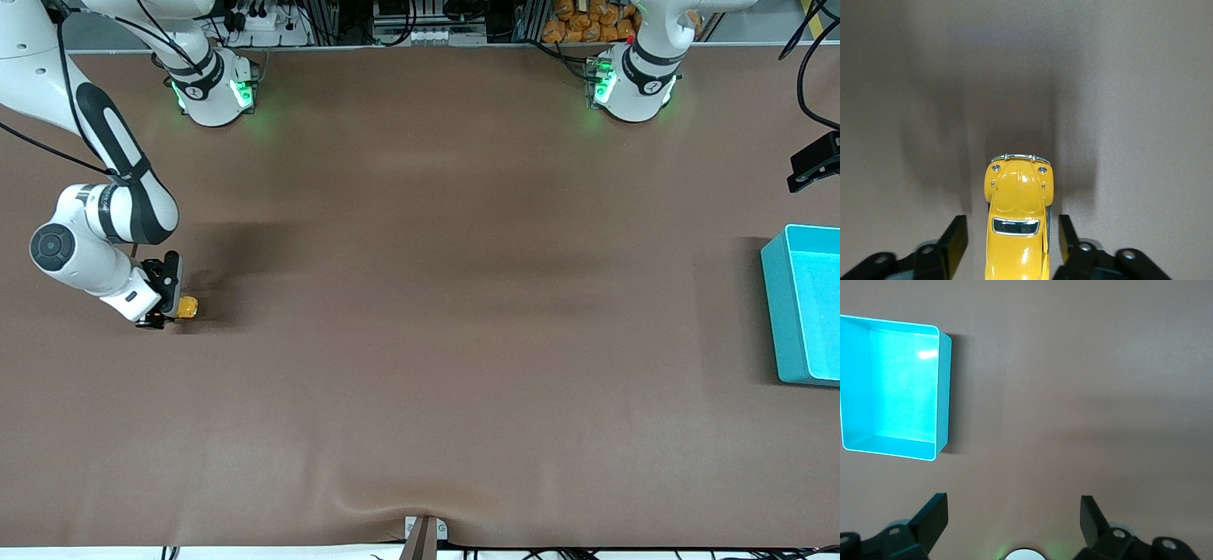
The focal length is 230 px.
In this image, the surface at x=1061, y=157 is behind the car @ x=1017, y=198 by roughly 1.2 inches.
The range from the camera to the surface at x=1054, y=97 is 6.2 inches.
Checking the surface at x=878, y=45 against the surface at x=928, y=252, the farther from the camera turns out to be the surface at x=878, y=45.
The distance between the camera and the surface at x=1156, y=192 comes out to 6.3 inches.
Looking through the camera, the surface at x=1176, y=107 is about 6.0 inches away.
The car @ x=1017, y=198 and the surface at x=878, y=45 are 5.8 inches apart.
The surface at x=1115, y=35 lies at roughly 5.9 inches from the camera.
